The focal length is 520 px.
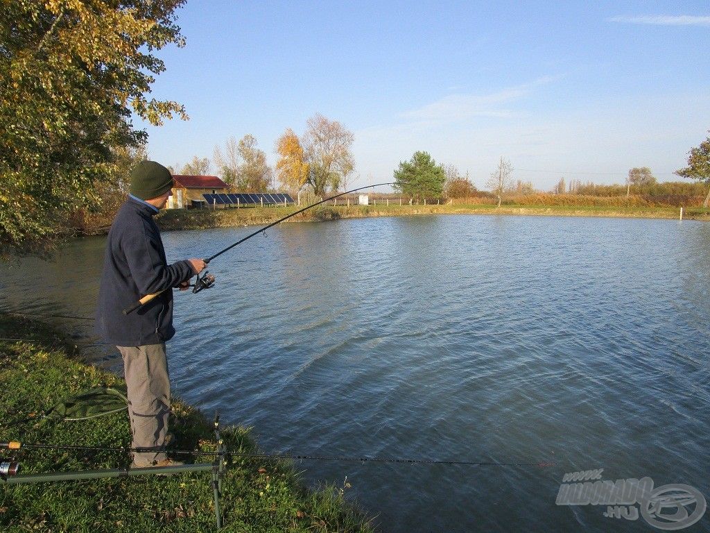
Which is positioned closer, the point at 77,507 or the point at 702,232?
the point at 77,507

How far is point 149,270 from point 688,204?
72.9 meters

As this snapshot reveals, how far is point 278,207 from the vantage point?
6184cm

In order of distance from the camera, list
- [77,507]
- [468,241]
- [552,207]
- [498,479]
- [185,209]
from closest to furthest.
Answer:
[77,507] < [498,479] < [468,241] < [185,209] < [552,207]

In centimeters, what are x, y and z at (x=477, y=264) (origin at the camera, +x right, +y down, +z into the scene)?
(552, -11, 2328)

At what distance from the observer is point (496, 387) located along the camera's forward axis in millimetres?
8719

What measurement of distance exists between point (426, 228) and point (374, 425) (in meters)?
39.0

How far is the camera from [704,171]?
58.2 meters

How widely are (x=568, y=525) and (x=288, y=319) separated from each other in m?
9.25

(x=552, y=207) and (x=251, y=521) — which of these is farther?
(x=552, y=207)

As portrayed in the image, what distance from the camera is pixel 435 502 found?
18.7ft

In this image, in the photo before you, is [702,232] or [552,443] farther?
[702,232]

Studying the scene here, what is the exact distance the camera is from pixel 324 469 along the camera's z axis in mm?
6312

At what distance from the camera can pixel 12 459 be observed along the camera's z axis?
403 cm

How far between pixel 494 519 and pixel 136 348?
13.2 ft

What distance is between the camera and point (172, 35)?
33.6ft

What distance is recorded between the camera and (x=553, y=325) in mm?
12578

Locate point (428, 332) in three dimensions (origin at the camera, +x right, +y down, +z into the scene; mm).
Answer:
(1722, 1559, 12156)

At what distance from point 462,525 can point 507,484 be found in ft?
3.20

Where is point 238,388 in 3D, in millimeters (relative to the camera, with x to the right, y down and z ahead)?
(-1976, 2058, 8734)

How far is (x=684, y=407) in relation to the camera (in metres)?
7.86

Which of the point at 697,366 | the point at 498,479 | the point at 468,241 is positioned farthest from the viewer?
the point at 468,241

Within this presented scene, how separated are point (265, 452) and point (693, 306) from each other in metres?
13.1
